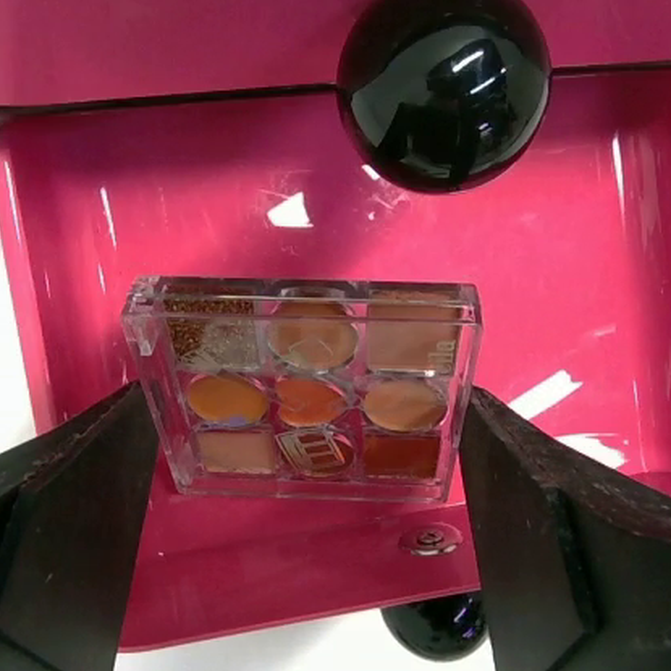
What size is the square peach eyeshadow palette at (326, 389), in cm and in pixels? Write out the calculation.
Physical size ≈ 6.3 cm
Opposite edges: (144, 386), (469, 393)
Apparent size = sqrt((469 - 144)^2 + (393 - 386)^2) = 325 px
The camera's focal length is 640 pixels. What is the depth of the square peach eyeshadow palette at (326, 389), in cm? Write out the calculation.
Distance = focal length * physical size / apparent size = 640 * 6.3 / 325 = 12.4 cm
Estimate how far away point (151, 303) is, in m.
0.12
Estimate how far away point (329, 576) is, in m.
0.16
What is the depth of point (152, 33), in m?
0.09
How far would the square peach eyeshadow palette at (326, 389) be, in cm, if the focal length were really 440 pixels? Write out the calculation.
Distance = focal length * physical size / apparent size = 440 * 6.3 / 325 = 8.5 cm
